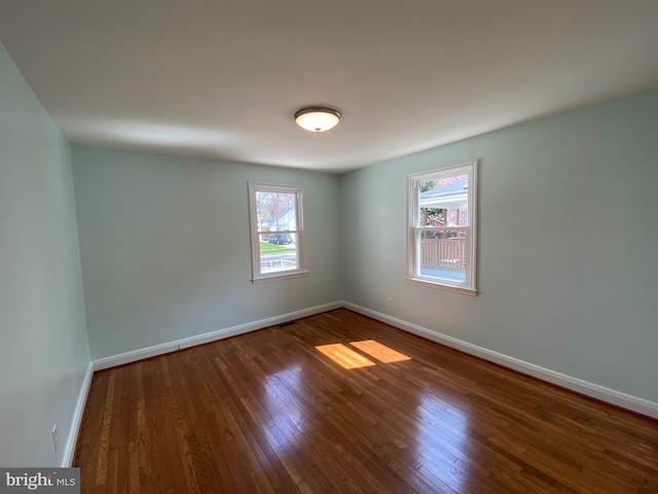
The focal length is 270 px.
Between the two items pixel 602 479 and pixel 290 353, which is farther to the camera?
pixel 290 353

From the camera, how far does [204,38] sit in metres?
1.29

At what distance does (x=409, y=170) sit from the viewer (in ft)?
11.6

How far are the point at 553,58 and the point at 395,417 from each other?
2.57m

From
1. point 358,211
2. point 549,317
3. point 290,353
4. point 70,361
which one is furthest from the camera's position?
point 358,211

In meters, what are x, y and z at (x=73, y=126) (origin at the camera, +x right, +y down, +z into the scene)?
(-2.16, -1.02, 2.27)

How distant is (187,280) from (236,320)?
88 cm

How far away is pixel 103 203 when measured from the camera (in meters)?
2.85

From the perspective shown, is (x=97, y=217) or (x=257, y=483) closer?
(x=257, y=483)

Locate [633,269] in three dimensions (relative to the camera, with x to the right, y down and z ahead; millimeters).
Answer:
(2306, 167, 2031)

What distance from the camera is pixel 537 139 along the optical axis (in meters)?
2.44

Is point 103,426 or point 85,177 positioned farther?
point 85,177

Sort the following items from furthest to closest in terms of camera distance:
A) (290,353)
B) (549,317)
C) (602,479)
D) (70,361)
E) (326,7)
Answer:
1. (290,353)
2. (549,317)
3. (70,361)
4. (602,479)
5. (326,7)

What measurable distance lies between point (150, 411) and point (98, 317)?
4.32 ft

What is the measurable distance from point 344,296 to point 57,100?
4.21 meters

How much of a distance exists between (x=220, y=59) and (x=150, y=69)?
437 mm

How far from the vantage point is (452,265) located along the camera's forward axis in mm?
3246

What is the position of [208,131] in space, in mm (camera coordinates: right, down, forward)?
(-1117, -1069, 2482)

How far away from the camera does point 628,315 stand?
81.4 inches

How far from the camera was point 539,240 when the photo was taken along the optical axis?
2.47 m

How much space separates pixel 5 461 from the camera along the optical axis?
1.01 meters

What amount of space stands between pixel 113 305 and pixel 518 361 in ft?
14.0

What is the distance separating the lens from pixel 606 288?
7.06 ft
